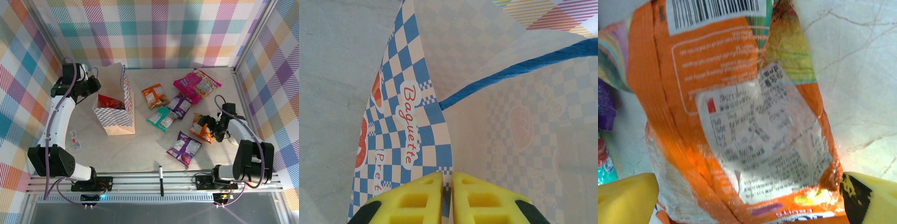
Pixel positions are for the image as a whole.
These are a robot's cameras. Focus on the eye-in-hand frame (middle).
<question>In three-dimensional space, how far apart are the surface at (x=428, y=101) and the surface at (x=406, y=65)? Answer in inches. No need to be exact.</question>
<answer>1 inch</answer>
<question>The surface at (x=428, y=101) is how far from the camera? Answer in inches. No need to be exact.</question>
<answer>4 inches</answer>
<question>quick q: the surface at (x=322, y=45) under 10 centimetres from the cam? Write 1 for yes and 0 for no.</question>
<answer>0</answer>
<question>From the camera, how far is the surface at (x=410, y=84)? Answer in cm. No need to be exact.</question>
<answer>10 centimetres</answer>
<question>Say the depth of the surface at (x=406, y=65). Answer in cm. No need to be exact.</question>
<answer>10 centimetres</answer>
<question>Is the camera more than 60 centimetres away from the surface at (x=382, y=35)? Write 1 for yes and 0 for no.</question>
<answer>0</answer>
